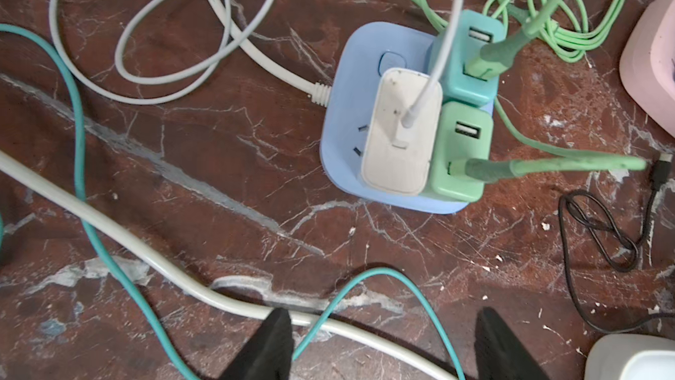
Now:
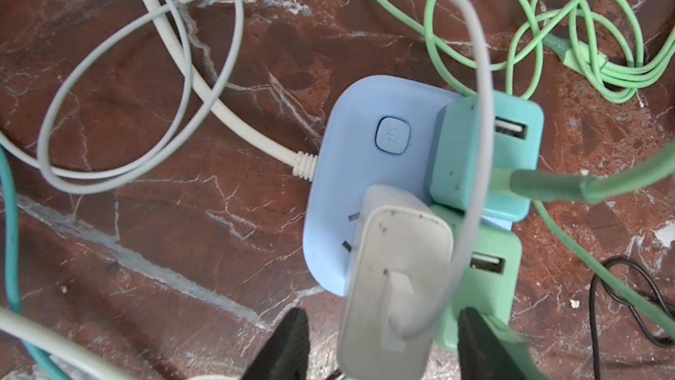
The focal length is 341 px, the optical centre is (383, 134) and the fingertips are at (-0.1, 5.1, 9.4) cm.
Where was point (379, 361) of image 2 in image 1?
[392, 169]
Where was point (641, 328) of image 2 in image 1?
[602, 252]
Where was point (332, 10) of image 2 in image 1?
out of view
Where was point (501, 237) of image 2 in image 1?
[476, 112]
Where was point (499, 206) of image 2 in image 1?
[473, 88]
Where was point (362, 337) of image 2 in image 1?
[380, 154]
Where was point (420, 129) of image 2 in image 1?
[414, 63]
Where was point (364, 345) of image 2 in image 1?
[381, 159]
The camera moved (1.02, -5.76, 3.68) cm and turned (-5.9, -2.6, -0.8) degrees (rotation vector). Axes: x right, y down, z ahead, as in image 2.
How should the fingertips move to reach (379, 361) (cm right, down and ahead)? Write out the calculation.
Match in image 1: (392, 169)
Lens distortion: small
Without the rotation = (392, 169) rotated by (5.9, 2.6, 0.8) degrees = (407, 134)
Shift in y = 134 - 361 = -227 px
Pixels from centre = 134 - 134 = 0 px
Depth = (focal length * move down - pixels from centre * move ahead) / shift = (341 * (-5.76) - 0 * 3.68) / (-227) = (-1964.16 - 0) / (-227) = -1964.16 / (-227) = 8.7 cm
Right of the camera ≈ -0.1 cm
Down from the camera ≈ 5.4 cm
Offset = (right, down, depth) - fingertips = (-0.1, 5.4, 8.7) - (-0.1, 5.1, 9.4) = (0.0, 0.3, -0.7) cm
Is that point where the fingertips would close? yes
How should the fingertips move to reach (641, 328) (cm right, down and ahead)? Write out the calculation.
Match in image 1: (602, 252)
Lens distortion: small
Without the rotation = (602, 252) rotated by (5.9, 2.6, 0.8) degrees = (616, 220)
Shift in y = 220 - 328 = -108 px
Pixels from centre = 220 - 134 = 86 px
Depth = (focal length * move down - pixels from centre * move ahead) / shift = (341 * (-5.76) - 86 * 3.68) / (-108) = (-1964.16 - 316.48) / (-108) = -2280.64 / (-108) = 21.1 cm
Right of the camera ≈ 16.0 cm
Down from the camera ≈ 11.2 cm
Offset = (right, down, depth) - fingertips = (16.0, 11.2, 21.1) - (-0.1, 5.1, 9.4) = (16.1, 6.1, 11.7) cm
Is that point where the fingertips would close? no
